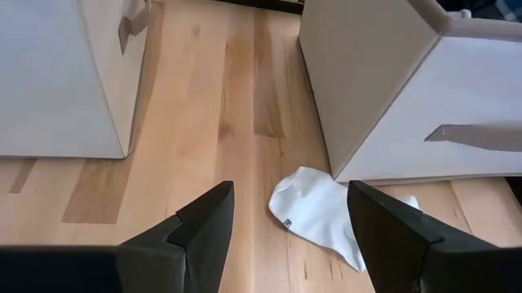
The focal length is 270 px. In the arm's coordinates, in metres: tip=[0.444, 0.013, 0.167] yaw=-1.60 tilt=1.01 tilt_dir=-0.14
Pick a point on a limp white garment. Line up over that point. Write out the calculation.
Limp white garment: pixel (321, 213)
Spot straight below the gripper: (242, 274)
Error right in the image ≈ 0.078 m
Error up in the image ≈ 0.058 m
Image right, in the arm's axes = (cos(yaw), sin(yaw)) = (cos(-1.60), sin(-1.60)) = (-0.029, -1.000)
Image up, in the arm's axes = (-sin(yaw), cos(yaw)) = (1.000, -0.029)
Move = error right · image right + error up · image up = 0.078 · (-0.029, -1.000) + 0.058 · (1.000, -0.029) = (0.056, -0.080) m
Target = tip + move = (0.444, 0.013) + (0.056, -0.080) = (0.500, -0.067) m
Length of the move = √(0.056² + (-0.080)²) = 0.098 m
Lined up before moving (within 0.02 m)? 0.098 ≥ 0.02, so no
